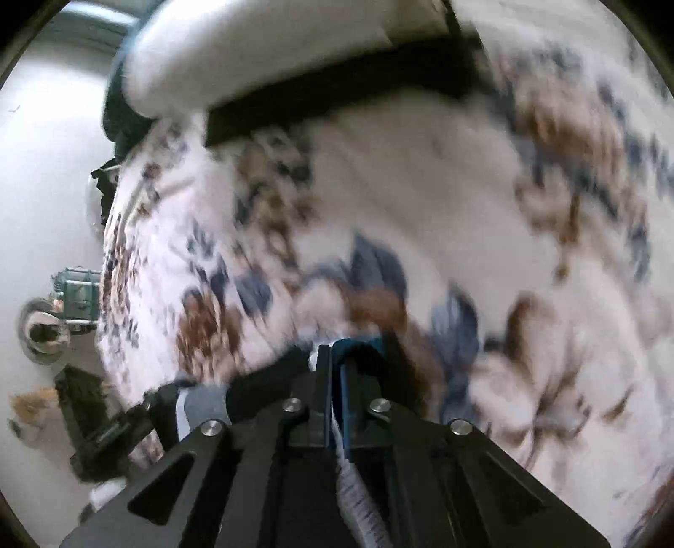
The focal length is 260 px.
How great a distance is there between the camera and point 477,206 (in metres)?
0.140

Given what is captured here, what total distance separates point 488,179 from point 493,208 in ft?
0.067

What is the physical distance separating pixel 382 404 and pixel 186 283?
271 mm

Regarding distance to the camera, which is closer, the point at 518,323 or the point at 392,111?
the point at 518,323

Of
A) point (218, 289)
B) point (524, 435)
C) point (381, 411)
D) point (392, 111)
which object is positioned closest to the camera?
point (381, 411)

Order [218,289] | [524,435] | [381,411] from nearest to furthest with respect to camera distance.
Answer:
[381,411], [524,435], [218,289]

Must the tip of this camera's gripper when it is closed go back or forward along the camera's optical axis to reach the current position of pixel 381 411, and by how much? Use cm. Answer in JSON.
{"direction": "back", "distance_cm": 5.6}

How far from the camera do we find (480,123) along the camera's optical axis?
136 mm

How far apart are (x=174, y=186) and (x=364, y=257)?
12.47 inches

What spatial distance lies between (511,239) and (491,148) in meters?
0.065

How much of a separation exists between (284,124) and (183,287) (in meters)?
0.213

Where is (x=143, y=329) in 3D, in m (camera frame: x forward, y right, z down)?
(0.329, -0.312, 0.070)

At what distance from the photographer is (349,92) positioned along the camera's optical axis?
0.177m

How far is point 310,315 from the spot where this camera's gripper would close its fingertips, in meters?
0.064

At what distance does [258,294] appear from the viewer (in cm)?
21.2

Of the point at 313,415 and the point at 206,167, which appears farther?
the point at 206,167

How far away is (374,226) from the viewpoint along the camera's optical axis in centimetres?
17.1

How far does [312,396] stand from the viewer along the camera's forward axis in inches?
3.33

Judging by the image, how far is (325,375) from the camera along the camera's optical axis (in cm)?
9.5

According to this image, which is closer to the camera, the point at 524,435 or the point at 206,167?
the point at 524,435

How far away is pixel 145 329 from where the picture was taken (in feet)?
1.069

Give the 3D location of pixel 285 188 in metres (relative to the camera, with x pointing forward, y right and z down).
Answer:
(0.208, -0.043, -0.083)

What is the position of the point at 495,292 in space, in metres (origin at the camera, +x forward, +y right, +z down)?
(0.133, 0.095, 0.004)

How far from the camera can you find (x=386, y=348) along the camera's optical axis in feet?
0.527

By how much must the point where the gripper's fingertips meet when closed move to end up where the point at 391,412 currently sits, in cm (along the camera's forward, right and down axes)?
(-5.7, 1.6, 0.3)

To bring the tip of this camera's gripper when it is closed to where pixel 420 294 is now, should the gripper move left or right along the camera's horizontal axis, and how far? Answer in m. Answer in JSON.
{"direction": "right", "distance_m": 0.051}

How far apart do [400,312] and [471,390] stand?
0.225ft
